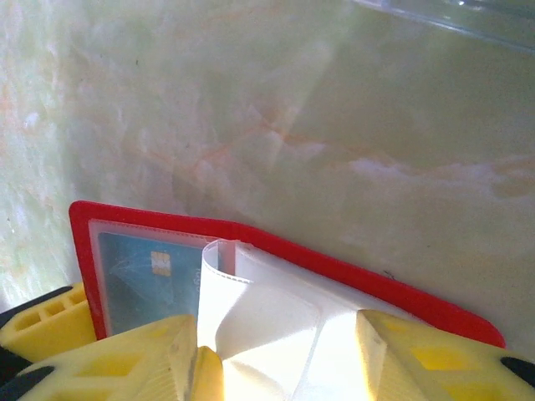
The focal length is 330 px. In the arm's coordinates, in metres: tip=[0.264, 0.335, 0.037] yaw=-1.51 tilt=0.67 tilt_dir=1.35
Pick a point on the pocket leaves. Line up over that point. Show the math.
Pocket leaves: pixel (267, 309)
Where the gripper would land: (303, 304)
Offset right in the picture ≈ -0.012 m
Offset up in the picture ≈ -0.006 m
Picture right, in the arm's axes = (cos(yaw), sin(yaw)) = (cos(-1.51), sin(-1.51)) = (0.061, -0.998)
Picture up, in the arm's axes = (-sin(yaw), cos(yaw)) = (0.998, 0.061)
Move = offset right * picture right + offset up * picture up = -0.012 * (0.061, -0.998) + (-0.006) * (0.998, 0.061) = (-0.007, 0.012) m
New position = tip + move = (0.264, 0.335) + (-0.007, 0.012) = (0.257, 0.347) m
Length of the move = sqrt((-0.007)^2 + 0.012^2) = 0.014 m
Lined up to begin with (within 0.02 m)? 0.014 < 0.02, so yes
